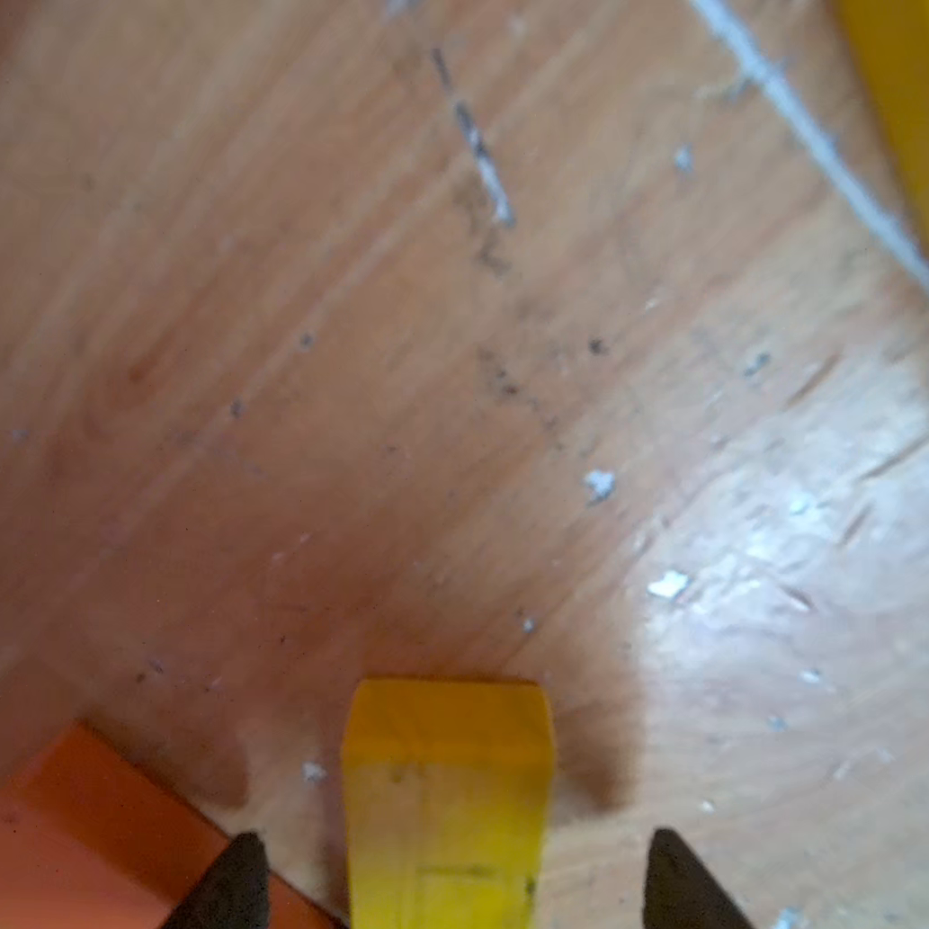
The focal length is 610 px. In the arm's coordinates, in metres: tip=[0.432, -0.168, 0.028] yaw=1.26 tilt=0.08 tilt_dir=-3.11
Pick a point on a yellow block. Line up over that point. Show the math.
Yellow block: at (447, 749)
Going straight down, the gripper lands at: (455, 861)
Gap right in the image ≈ -0.001 m
Gap up in the image ≈ 0.026 m
Image right, in the arm's axes = (cos(yaw), sin(yaw)) = (cos(1.26), sin(1.26)) = (0.306, 0.952)
Image up, in the arm's axes = (-sin(yaw), cos(yaw)) = (-0.952, 0.306)
Move = gap right × image right + gap up × image up = -0.001 × (0.306, 0.952) + 0.026 × (-0.952, 0.306) = (-0.025, 0.007) m
Target = tip + move = (0.432, -0.168) + (-0.025, 0.007) = (0.407, -0.161) m
Distance to move = √((-0.025)² + 0.007²) = 0.026 m
Lined up to begin with (within 0.02 m)? 0.026 ≥ 0.02, so no
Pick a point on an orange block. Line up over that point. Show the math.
Orange block: at (81, 854)
Going straight down, the gripper lands at: (455, 861)
Gap right in the image ≈ -0.056 m
Gap up in the image ≈ 0.006 m
Image right, in the arm's axes = (cos(yaw), sin(yaw)) = (cos(1.26), sin(1.26)) = (0.306, 0.952)
Image up, in the arm's axes = (-sin(yaw), cos(yaw)) = (-0.952, 0.306)
Move = gap right × image right + gap up × image up = -0.056 × (0.306, 0.952) + 0.006 × (-0.952, 0.306) = (-0.023, -0.051) m
Target = tip + move = (0.432, -0.168) + (-0.023, -0.051) = (0.409, -0.219) m
Distance to move = √((-0.023)² + (-0.051)²) = 0.056 m
Lined up to begin with (within 0.02 m)? 0.056 ≥ 0.02, so no
